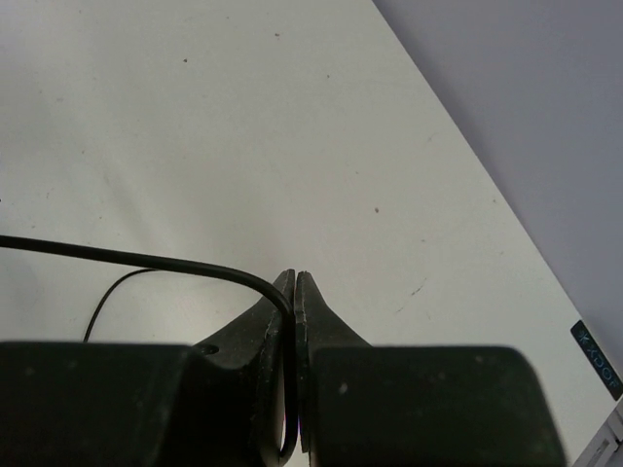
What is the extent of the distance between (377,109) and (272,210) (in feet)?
0.769

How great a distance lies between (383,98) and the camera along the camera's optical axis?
55.8cm

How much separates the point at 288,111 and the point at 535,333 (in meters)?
0.442

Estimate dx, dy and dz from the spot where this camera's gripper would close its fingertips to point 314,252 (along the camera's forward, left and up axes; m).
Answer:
(0.289, -0.010, 0.001)

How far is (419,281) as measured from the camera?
0.473m

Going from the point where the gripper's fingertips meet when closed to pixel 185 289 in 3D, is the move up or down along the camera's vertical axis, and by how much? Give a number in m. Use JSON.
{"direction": "down", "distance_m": 0.033}

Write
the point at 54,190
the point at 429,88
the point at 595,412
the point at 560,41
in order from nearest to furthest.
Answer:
the point at 54,190 → the point at 560,41 → the point at 595,412 → the point at 429,88

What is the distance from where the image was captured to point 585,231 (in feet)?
1.661

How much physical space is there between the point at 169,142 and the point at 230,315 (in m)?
0.204

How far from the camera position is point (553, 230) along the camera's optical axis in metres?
0.541

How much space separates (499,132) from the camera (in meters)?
0.549

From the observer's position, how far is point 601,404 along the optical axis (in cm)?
50.5

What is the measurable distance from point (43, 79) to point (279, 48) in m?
0.287

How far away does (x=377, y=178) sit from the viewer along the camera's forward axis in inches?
19.83

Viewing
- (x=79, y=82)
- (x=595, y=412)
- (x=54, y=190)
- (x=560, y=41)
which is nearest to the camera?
(x=54, y=190)

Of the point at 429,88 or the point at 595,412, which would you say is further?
the point at 429,88

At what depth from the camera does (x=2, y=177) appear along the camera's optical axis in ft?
1.164

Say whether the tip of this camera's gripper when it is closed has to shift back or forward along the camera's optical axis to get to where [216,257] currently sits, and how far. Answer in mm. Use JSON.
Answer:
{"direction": "forward", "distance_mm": 249}

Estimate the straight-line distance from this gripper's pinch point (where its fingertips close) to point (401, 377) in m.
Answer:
0.118

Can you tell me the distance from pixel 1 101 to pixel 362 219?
0.402 m

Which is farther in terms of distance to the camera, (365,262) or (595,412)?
(595,412)

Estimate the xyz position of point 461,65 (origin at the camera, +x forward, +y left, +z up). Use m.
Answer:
(0.557, -0.221, 0.256)

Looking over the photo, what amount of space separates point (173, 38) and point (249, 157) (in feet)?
0.603

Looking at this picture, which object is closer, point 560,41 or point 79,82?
point 79,82

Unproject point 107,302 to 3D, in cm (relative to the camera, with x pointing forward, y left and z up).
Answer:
(35.0, 18.9, -5.8)

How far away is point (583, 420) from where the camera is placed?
487mm

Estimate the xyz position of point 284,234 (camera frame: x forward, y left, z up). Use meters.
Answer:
(0.432, 0.031, 0.005)
